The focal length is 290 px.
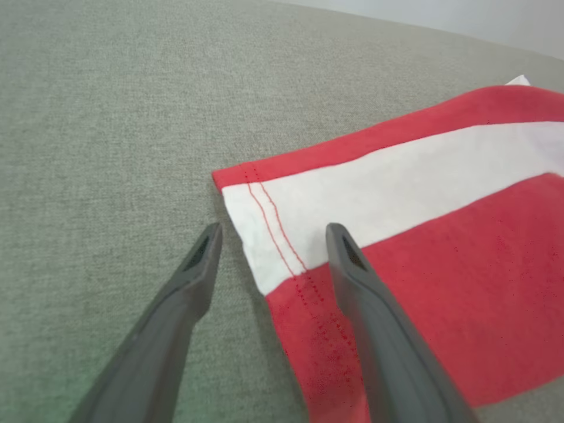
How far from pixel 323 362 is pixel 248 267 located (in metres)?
0.040

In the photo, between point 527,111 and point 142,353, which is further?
point 527,111

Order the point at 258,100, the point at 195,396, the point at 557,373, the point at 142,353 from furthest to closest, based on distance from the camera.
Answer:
the point at 258,100 > the point at 557,373 > the point at 195,396 > the point at 142,353

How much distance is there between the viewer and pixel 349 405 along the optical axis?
8.9 centimetres

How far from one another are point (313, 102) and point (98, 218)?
125 millimetres

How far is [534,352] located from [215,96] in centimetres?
17.9

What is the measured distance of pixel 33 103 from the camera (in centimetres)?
12.2

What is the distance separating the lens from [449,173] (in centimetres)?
15.2

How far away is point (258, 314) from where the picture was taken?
0.326 feet

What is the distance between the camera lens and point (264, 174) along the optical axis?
0.127 meters

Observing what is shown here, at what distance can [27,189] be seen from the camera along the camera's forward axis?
101 mm

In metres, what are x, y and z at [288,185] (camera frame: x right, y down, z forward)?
(0.003, -0.012, 0.127)

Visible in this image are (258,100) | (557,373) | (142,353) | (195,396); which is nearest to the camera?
(142,353)

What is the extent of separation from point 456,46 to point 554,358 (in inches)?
11.24

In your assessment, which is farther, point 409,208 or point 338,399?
point 409,208

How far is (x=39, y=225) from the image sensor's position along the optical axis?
0.095 meters

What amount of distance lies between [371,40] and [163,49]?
172mm

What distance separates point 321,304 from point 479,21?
67.7cm

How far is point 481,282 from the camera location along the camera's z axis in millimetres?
121

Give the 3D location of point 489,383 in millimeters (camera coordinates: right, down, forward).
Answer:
(73, 61, 102)

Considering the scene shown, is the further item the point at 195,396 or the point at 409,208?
the point at 409,208

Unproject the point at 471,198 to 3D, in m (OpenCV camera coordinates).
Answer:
(0.094, -0.006, 0.145)

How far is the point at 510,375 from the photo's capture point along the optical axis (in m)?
0.105
